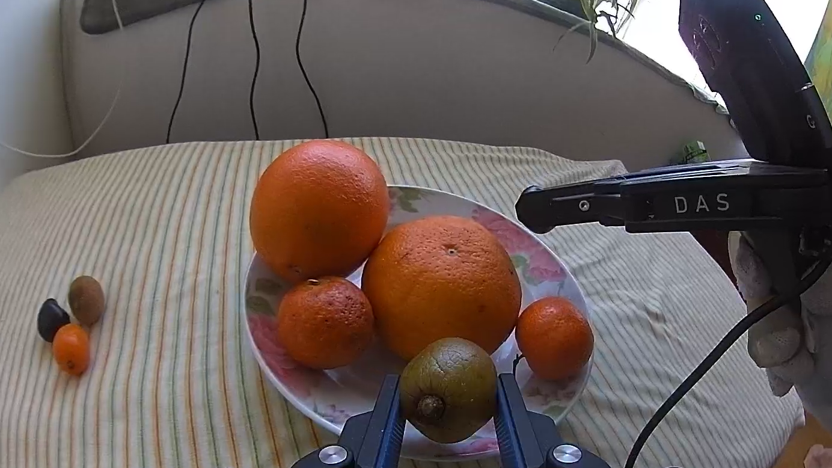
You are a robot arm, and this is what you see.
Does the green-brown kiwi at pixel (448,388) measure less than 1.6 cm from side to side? No
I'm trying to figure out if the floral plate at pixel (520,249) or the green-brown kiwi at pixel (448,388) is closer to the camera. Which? green-brown kiwi
